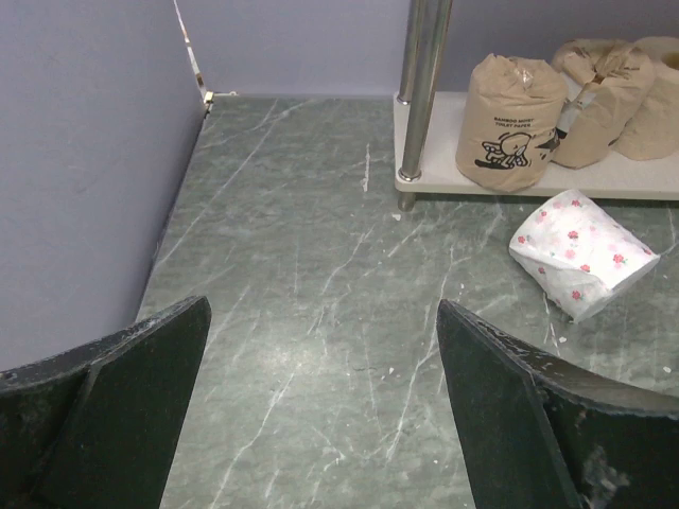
> Camera directions only: what left/right, up/down and forward/back move takes the labelled roll at (507, 142) to the silver shelf leg at (425, 79)? Measure in centimeters.
10.0cm to the left, 5.5cm up, 3.8cm back
> Is the gripper opening of 20cm wide enough to fit around the labelled roll? Yes or no?
yes
